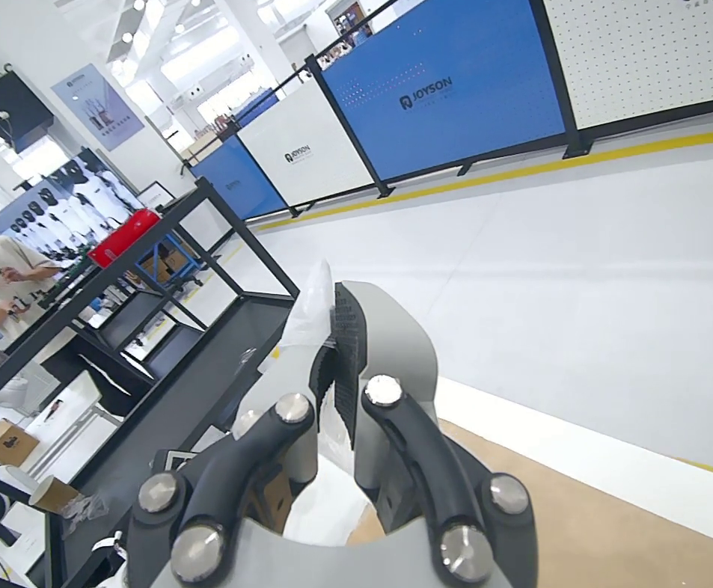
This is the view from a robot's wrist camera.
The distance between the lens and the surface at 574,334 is 1.2m.
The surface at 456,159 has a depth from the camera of 2.4m.
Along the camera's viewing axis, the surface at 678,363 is 1.0m out.
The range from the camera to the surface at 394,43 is 2.0m.
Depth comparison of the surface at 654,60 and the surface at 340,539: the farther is the surface at 654,60.
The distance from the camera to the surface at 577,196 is 1.7m.
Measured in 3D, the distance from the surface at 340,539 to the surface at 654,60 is 2.2m.
